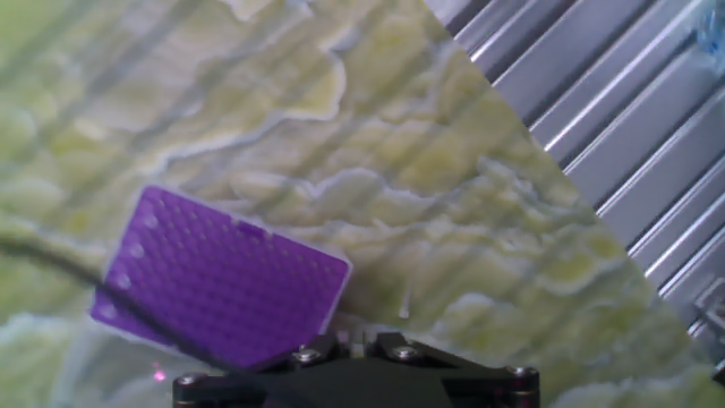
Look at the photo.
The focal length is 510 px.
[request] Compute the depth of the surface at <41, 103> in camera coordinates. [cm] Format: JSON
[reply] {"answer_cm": 30.3}
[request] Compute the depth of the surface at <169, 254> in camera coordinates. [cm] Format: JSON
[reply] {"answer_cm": 27.8}
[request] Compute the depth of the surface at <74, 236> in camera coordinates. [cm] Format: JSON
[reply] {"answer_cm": 31.3}
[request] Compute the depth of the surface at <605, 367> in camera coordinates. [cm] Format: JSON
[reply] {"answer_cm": 37.1}
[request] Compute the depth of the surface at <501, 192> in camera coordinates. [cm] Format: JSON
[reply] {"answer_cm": 34.8}
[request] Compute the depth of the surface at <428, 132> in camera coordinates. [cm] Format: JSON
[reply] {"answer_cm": 33.8}
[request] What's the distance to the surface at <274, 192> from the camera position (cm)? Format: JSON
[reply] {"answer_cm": 32.7}
